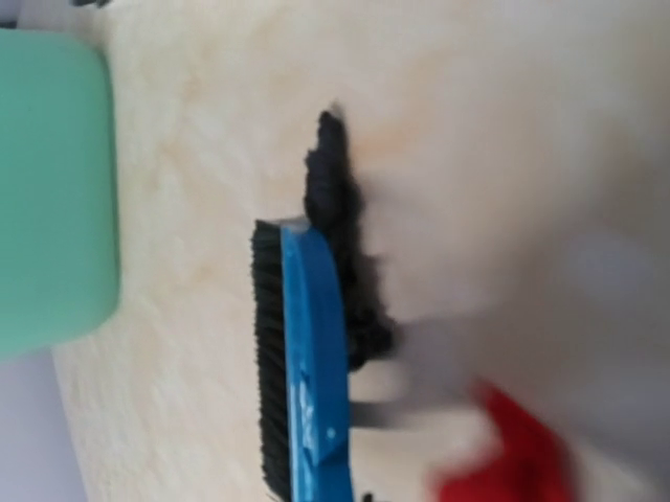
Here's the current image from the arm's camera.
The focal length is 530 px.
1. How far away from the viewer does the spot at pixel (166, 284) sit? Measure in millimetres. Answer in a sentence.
In camera coordinates, the spot at pixel (166, 284) has a depth of 240mm.
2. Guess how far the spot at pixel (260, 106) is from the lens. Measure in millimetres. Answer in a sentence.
From the lens, the spot at pixel (260, 106) is about 164mm away.
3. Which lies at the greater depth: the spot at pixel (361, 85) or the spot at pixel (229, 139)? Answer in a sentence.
Of the spot at pixel (361, 85) and the spot at pixel (229, 139), the one sitting further away is the spot at pixel (229, 139).
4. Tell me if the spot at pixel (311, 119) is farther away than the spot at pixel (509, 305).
yes
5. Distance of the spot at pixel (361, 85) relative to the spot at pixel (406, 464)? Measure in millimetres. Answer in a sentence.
The 3D distance between the spot at pixel (406, 464) and the spot at pixel (361, 85) comes to 98mm.
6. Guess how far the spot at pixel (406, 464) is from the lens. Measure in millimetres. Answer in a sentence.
The spot at pixel (406, 464) is at a depth of 133mm.
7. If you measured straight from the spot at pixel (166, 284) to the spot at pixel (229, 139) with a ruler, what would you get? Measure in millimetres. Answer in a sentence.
The distance of the spot at pixel (166, 284) from the spot at pixel (229, 139) is about 90mm.
